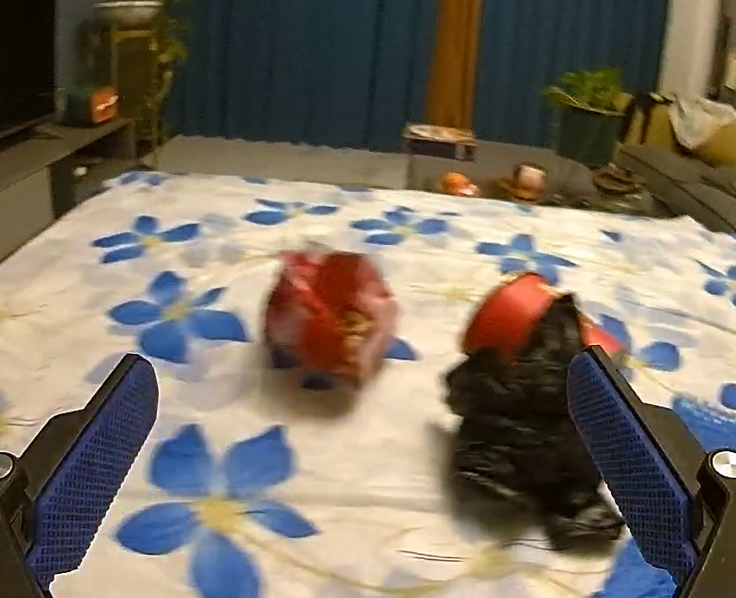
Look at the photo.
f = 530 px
Q1. Compute the depth of pixel <541, 240> in camera coordinates. Answer in meters. Leave out the unit.
A1. 0.523

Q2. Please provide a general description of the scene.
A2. A surface covered with a white cloth bearing a blue flower pattern lies before a two-jawed gripper, with a blurred red object and a crumpled black item partly covering another red object upon it. Behind it are blue curtains, green plants and grey seating in what appears to be a domestic room.

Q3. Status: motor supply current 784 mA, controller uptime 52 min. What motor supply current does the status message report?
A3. 784 mA

Q4. Depth reading at the flowered cloth at <232, 529>? Answer in meters. Leave out the unit.
A4. 0.210

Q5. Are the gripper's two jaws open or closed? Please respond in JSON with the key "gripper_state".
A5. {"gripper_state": "open"}

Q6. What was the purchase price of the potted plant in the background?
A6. The price of the plant cannot be determined from the photograph.

